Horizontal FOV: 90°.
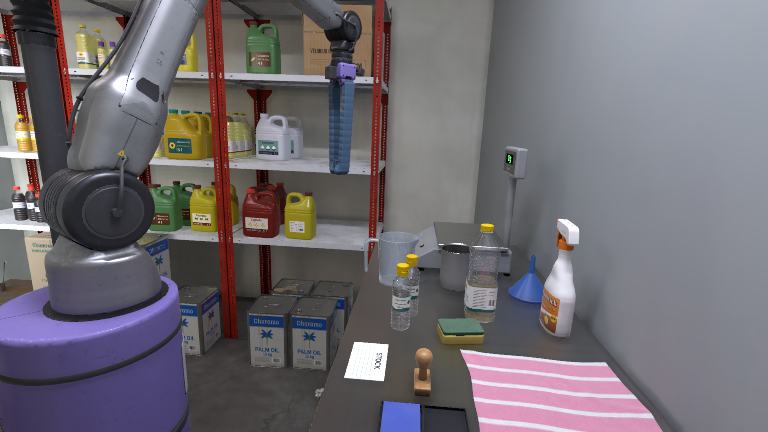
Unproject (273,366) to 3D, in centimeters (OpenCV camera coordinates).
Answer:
(-63.6, 86.6, 221.1)

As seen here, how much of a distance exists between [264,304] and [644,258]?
1.976m

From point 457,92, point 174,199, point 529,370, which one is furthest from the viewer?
point 457,92

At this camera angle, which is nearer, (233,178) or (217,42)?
(217,42)

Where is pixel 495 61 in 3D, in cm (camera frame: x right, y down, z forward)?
(67.9, -94.0, 233.9)

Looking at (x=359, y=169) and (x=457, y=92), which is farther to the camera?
(x=457, y=92)

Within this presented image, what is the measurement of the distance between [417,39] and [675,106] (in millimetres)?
2151

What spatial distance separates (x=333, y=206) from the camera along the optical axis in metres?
2.875

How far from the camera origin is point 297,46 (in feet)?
8.682

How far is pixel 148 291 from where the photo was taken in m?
0.721

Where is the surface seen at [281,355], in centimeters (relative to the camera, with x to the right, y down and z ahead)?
(-58.5, 79.6, 219.2)

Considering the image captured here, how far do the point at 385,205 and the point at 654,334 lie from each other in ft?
7.241

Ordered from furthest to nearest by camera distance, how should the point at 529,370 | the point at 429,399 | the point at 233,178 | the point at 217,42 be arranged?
the point at 233,178 > the point at 217,42 > the point at 529,370 > the point at 429,399

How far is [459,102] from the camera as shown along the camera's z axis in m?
2.641

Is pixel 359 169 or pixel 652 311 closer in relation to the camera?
pixel 652 311

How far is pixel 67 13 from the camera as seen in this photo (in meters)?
2.712

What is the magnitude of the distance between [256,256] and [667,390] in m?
2.782

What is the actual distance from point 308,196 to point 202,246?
126.2cm

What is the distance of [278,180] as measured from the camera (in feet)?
9.402

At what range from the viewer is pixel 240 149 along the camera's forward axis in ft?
8.322

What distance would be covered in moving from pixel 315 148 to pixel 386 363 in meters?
2.214

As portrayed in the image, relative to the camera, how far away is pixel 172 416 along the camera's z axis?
755mm

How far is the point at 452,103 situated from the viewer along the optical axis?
2.646 meters
